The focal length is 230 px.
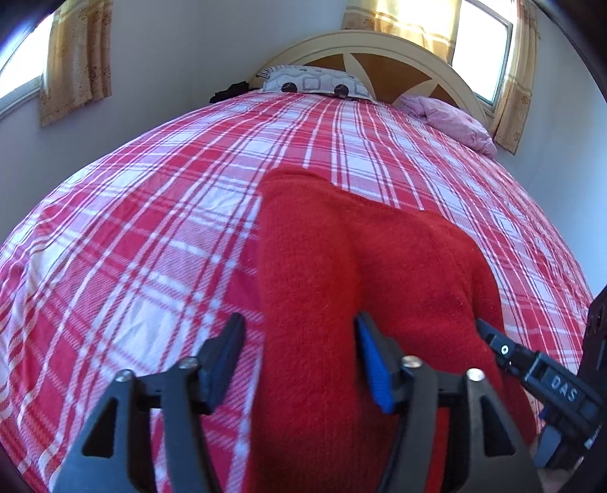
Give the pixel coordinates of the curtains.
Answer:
(76, 61)

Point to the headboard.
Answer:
(379, 57)

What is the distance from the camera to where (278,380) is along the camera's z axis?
0.084 metres

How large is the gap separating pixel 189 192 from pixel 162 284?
0.128 metres

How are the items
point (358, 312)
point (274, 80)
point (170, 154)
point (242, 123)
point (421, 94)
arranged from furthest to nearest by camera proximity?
1. point (421, 94)
2. point (274, 80)
3. point (242, 123)
4. point (170, 154)
5. point (358, 312)

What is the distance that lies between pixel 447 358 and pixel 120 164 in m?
0.463

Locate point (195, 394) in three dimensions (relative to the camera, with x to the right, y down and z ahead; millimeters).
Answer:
(-33, 44, 62)

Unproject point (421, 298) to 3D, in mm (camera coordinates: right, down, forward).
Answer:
(71, 22, 119)

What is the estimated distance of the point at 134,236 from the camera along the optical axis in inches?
7.06

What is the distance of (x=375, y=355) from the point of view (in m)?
0.082

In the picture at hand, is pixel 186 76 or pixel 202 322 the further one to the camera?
pixel 186 76

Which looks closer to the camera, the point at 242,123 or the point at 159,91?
the point at 242,123

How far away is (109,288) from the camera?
0.139 meters

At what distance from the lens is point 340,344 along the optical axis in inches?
3.73

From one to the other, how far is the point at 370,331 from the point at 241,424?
84mm

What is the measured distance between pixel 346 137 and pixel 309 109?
307mm

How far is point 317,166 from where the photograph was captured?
0.308 m

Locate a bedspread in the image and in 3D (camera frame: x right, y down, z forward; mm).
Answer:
(151, 227), at (-139, -31, 190)

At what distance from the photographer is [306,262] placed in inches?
4.76

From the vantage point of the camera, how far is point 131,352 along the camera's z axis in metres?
0.112

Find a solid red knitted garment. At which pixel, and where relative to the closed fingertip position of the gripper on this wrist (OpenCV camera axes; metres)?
(364, 273), offset (0.040, -0.026, 0.004)
